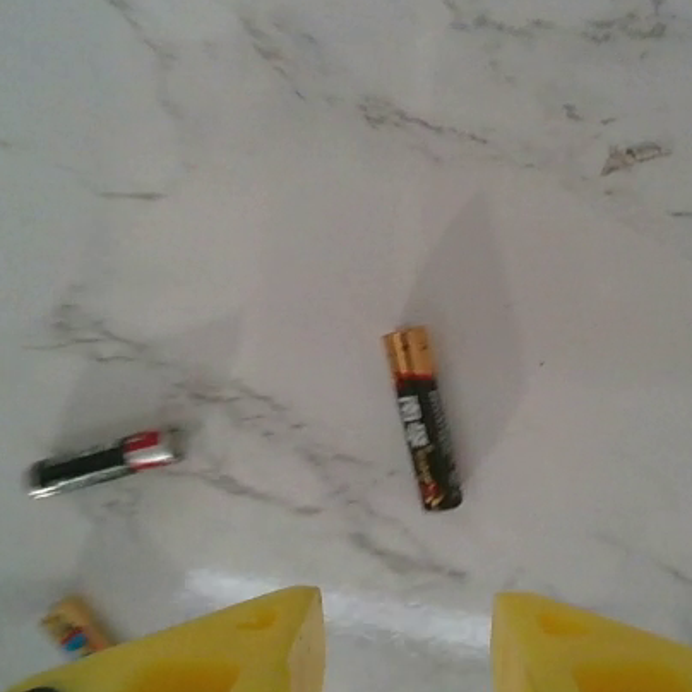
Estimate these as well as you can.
Taking its longest dimension, the coppery battery seen at (410,355) measures about 4.2 cm.
distance from the dark battery seen at (151,449) to the gold battery seen at (71,622) is roughly 5.6 cm
The distance separating the marble seen at (161,177) and the coppery battery seen at (410,355) is roughly 7.7 cm.
